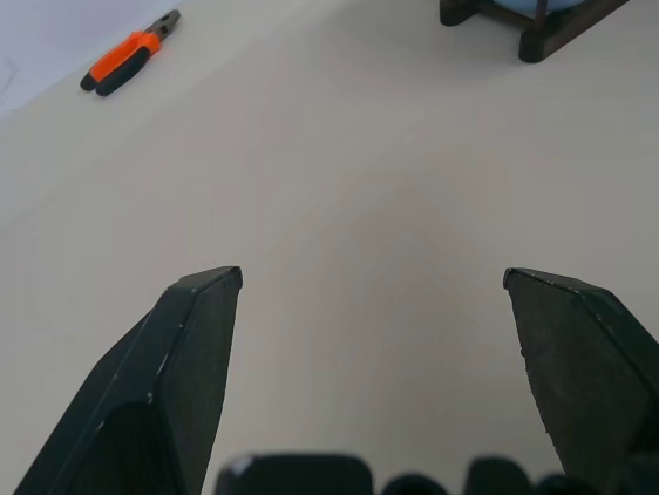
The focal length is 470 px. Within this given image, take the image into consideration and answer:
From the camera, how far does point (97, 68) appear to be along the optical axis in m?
0.523

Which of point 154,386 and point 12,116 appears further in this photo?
point 12,116

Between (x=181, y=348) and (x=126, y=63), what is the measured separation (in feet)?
1.770

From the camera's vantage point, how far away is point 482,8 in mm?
406

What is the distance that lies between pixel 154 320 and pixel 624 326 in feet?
0.231

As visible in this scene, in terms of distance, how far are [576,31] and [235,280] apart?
38.1cm

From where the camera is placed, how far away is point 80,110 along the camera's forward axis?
500mm

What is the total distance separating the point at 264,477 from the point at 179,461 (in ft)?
0.068

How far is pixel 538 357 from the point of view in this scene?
8.7 cm

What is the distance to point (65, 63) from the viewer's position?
0.551m

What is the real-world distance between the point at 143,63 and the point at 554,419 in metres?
0.562

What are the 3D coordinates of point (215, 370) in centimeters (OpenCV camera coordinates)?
(-2.0, 2.1, 8.1)

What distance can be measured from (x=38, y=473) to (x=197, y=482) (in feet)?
0.077

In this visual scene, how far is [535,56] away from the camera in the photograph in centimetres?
35.3

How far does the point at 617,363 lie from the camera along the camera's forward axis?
6.5 centimetres

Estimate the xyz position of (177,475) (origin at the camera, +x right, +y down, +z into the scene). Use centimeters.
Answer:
(-2.1, 3.2, 6.5)

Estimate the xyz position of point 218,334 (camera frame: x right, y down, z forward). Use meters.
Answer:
(-0.020, 0.016, 0.085)

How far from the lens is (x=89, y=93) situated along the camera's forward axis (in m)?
0.519

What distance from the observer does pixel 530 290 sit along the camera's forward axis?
9.3 cm
